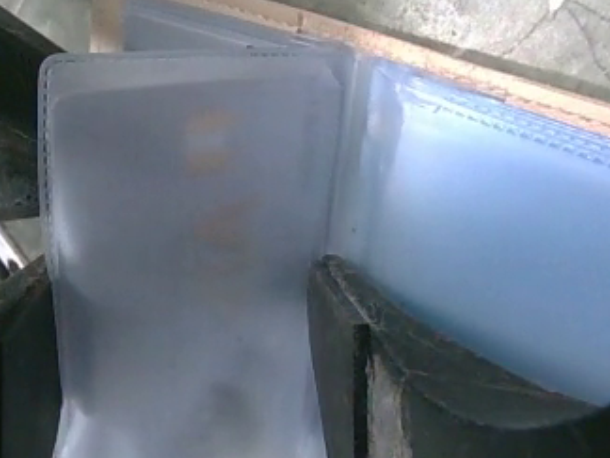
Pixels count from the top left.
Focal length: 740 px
(1) I'd like the distance from the camera to the spot at pixel (140, 357).
Solution: The image puts the spot at pixel (140, 357) at a depth of 140 mm.
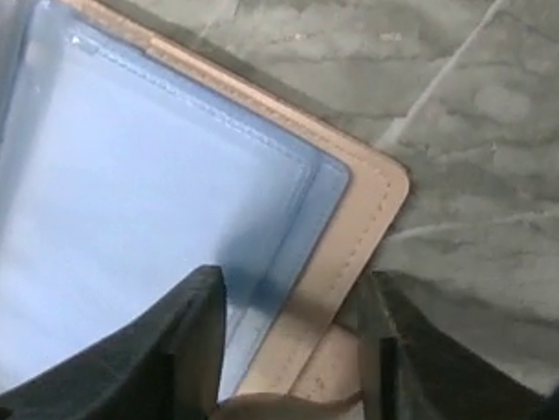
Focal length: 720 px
(2) I'd like the distance from the camera to the spot at pixel (94, 398).
Solution: The image puts the spot at pixel (94, 398) at a depth of 83 mm.
